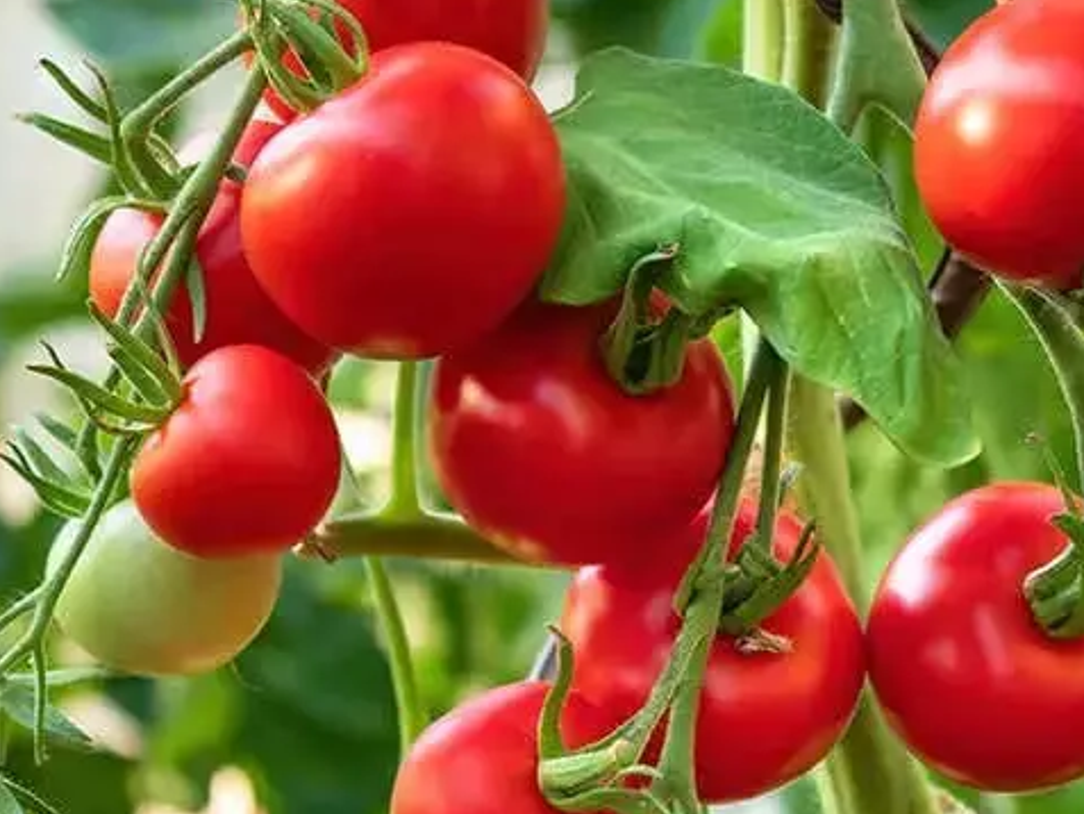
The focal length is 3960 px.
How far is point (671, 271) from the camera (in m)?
0.47
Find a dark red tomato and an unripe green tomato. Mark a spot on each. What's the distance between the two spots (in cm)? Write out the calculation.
Dark red tomato: at (1071, 133), depth ≈ 45.9 cm
Unripe green tomato: at (160, 599), depth ≈ 51.2 cm
Difference across the image ≈ 11.8 cm
Depth difference = 51.2 − 45.9 = 5.3 cm
Straight-line distance = √(difference across the image² + depth difference²) = √(11.8² + 5.3²) = 12.9 cm
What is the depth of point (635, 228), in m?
0.48
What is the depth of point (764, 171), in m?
0.48
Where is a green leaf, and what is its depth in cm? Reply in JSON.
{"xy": [755, 230], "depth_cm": 46.8}
